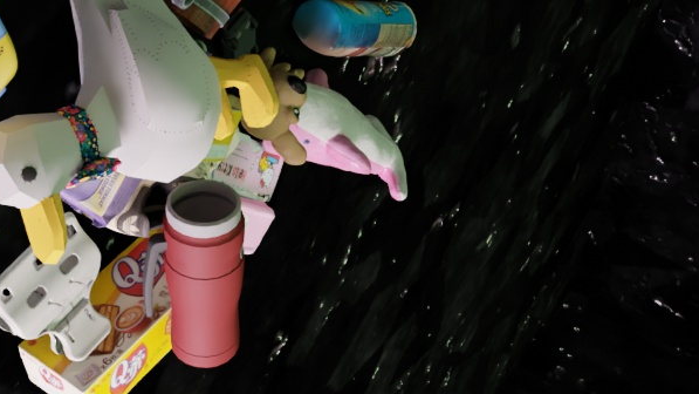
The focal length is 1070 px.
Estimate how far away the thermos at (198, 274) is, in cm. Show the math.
Edges: (202, 179), (206, 367)
Real size across the view ≈ 19.9 cm
Apparent size = √((206 - 202)² + (367 - 179)²) = 188 px
Depth = focal length · real size / apparent size = 1070 · 19.9 / 188 = 113.3 cm
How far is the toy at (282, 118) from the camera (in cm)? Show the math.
Edges: (268, 47), (298, 165)
Real size across the view ≈ 14.5 cm
Apparent size = √((298 - 268)² + (165 - 47)²) = 122 px
Depth = focal length · real size / apparent size = 1070 · 14.5 / 122 = 127.2 cm
